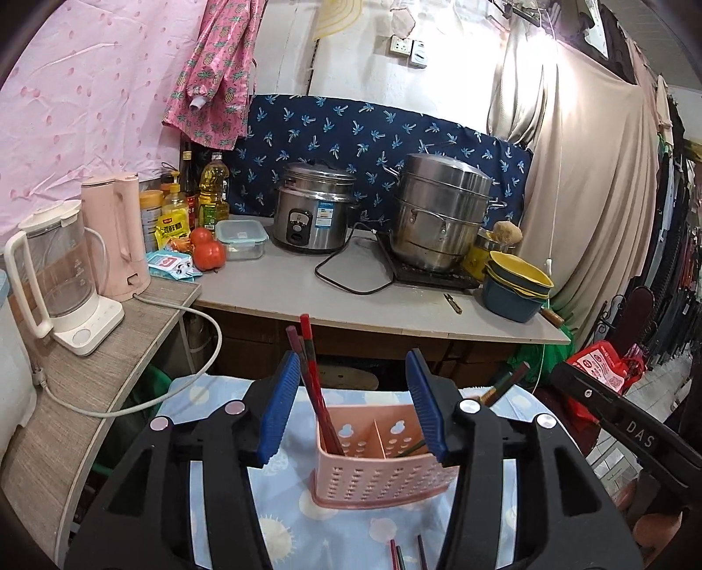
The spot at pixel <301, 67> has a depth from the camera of eight hundred thirty-three millimetres.
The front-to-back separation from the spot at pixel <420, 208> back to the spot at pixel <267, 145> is two hundred fifteen millimetres.
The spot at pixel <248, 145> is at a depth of nine hundred millimetres.
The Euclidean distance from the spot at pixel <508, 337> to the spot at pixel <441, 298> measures two hundred twenty-two millimetres.
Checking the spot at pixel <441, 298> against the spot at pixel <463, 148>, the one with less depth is the spot at pixel <441, 298>.
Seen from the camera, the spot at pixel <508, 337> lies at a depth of six hundred fourteen millimetres.
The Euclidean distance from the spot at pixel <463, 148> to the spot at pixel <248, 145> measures eight hundred fifty-two millimetres.
